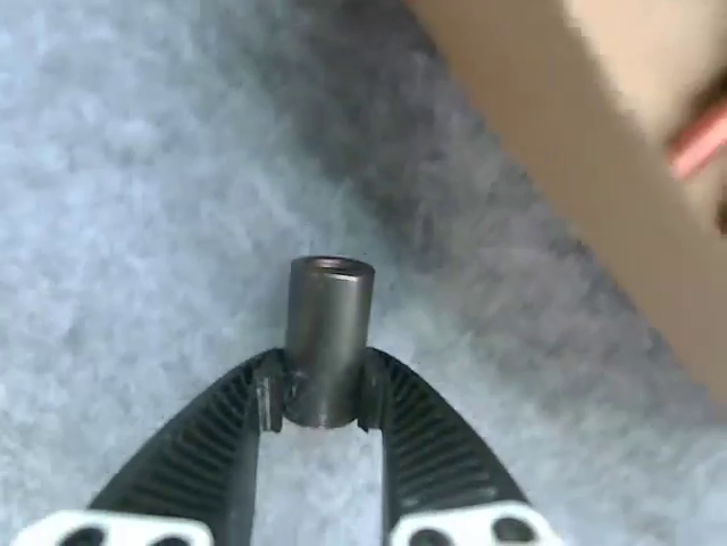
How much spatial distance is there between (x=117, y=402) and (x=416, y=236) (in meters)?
0.090

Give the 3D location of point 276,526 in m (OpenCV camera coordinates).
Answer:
(-0.026, 0.071, 0.144)

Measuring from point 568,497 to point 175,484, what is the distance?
0.107 meters

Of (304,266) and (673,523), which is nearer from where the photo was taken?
(304,266)

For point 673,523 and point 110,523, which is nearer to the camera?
point 110,523

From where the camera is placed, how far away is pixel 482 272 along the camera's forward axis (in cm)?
12.8

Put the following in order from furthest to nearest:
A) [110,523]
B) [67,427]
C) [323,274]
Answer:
[67,427] > [323,274] > [110,523]

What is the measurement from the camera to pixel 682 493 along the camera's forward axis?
141 mm

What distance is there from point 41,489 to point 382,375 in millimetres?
105

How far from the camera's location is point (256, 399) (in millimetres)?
109

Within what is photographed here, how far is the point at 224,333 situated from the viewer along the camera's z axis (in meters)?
0.133

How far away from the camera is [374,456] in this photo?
0.139 m

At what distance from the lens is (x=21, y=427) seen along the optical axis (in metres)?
0.138

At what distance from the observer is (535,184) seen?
123 mm

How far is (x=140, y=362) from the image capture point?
13.4 centimetres

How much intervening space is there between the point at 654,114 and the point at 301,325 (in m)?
0.095

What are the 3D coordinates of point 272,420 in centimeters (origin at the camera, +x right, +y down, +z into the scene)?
(-2.2, 3.3, 11.4)

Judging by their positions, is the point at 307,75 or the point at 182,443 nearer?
the point at 182,443

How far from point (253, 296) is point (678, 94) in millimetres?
112

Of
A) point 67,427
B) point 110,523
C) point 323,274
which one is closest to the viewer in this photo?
point 110,523

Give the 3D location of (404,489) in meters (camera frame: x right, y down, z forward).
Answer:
(0.006, 0.036, 0.085)

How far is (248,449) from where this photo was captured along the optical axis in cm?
9.8

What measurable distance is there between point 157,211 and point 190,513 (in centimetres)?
7.4
